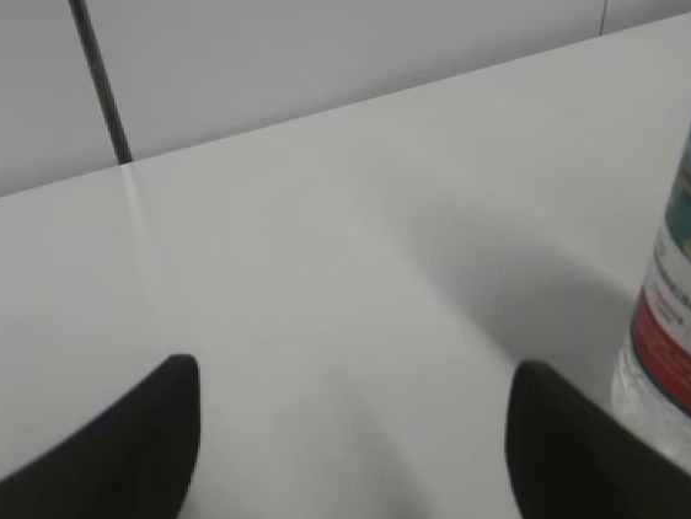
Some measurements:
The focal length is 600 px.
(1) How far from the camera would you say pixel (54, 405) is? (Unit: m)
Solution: It's about 0.22 metres away.
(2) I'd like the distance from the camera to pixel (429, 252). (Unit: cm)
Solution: The depth is 27 centimetres.
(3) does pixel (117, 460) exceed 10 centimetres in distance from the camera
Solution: no
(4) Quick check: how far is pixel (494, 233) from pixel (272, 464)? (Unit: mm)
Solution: Roughly 149 millimetres.
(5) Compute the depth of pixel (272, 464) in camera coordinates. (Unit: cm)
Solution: Maybe 19 centimetres.
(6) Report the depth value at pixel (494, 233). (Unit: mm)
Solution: It's 281 millimetres away.
